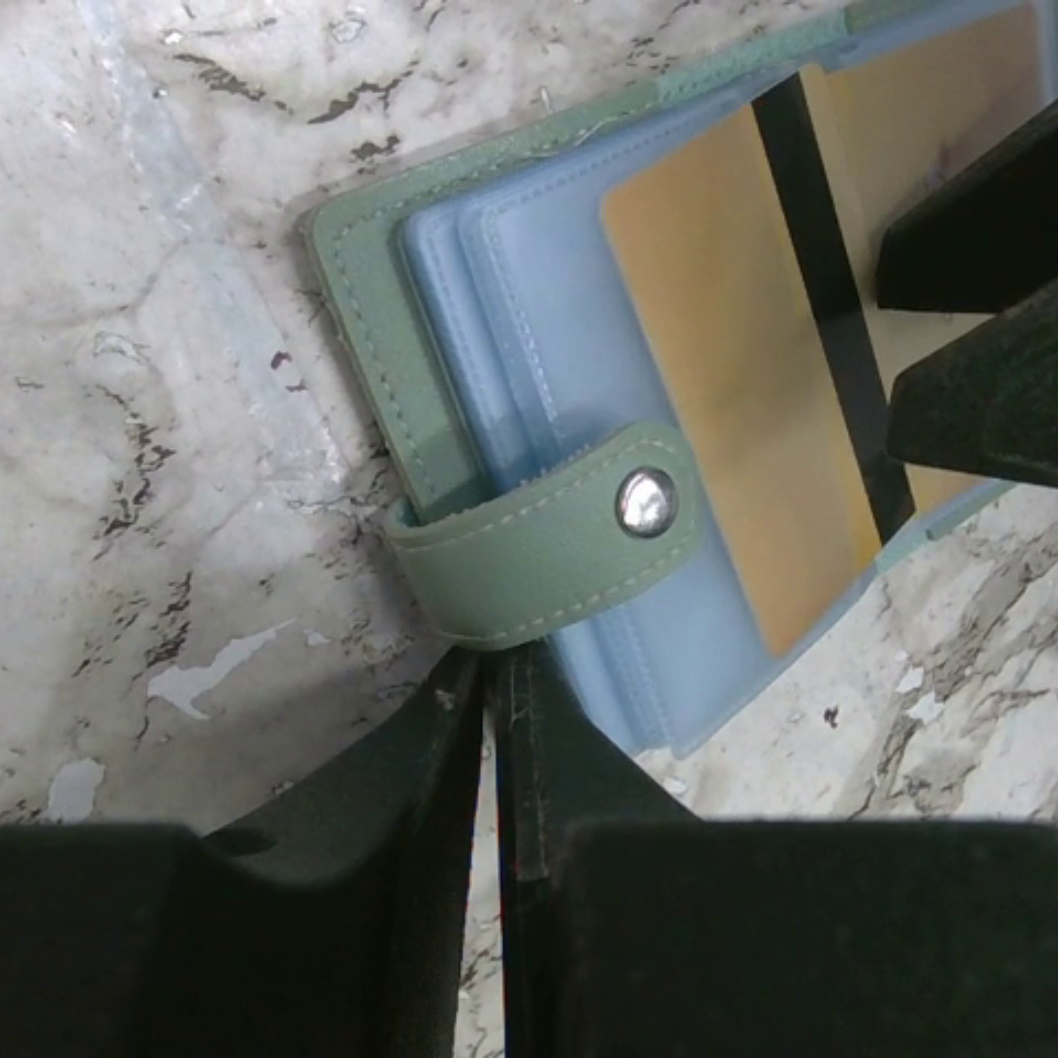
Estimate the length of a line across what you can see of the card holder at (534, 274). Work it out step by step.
Actual size ≈ 9.7 cm
Edge pixels: (656, 81), (850, 602)
Size in pixels = √((850 − 656)² + (602 − 81)²) = 556 px
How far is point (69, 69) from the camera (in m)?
0.108
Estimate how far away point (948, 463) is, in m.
0.128
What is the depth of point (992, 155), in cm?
15.4
